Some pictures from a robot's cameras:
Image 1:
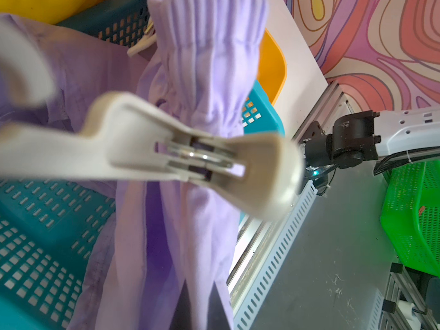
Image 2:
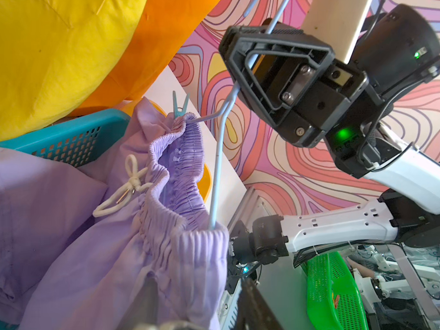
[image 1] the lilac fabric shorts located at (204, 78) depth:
7 centimeters
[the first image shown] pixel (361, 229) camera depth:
64 centimeters
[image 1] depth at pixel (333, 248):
55 centimeters
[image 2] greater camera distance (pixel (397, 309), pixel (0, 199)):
pixel (397, 309)
